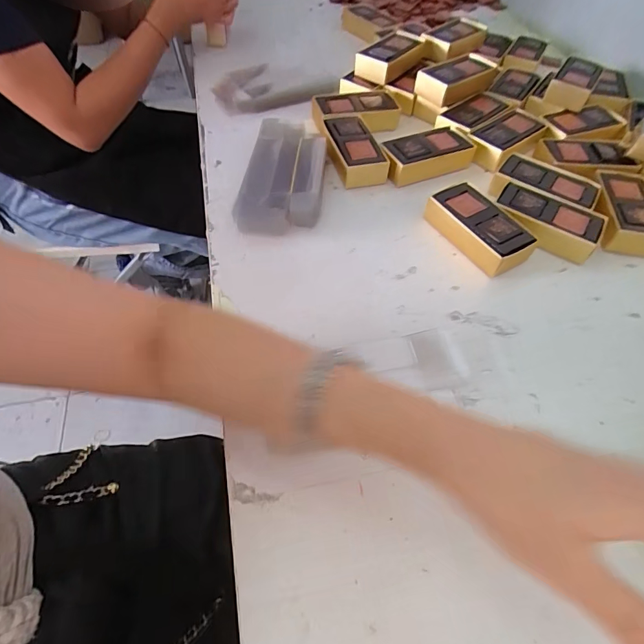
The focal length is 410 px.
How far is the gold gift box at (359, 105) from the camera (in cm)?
58.6
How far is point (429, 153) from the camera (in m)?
0.517
